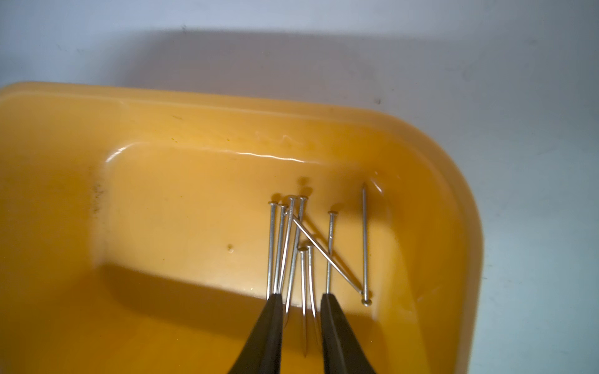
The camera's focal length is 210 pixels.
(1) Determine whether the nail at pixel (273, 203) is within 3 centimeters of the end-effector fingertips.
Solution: no
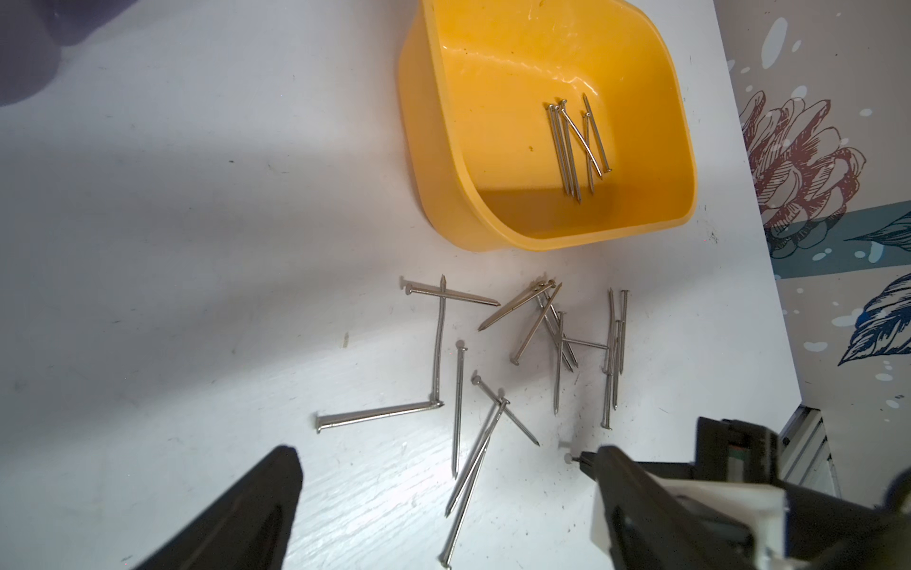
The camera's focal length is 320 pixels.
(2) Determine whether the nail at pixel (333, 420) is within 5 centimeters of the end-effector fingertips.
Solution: no
